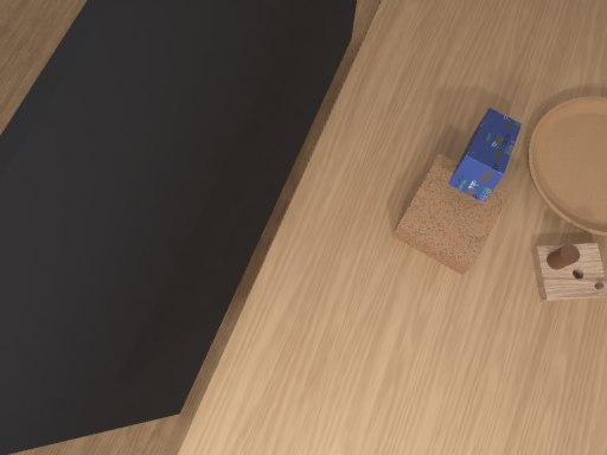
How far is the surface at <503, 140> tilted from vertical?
60 deg
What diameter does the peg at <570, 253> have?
2.2 cm
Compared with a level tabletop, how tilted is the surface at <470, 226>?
0 deg
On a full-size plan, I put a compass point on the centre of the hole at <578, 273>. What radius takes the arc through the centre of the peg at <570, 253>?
2.8 cm
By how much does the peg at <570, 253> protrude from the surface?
3.4 cm
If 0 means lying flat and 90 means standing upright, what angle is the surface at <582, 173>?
0 deg
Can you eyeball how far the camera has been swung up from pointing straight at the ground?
17 deg
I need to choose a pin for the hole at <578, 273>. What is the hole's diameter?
1.3 cm
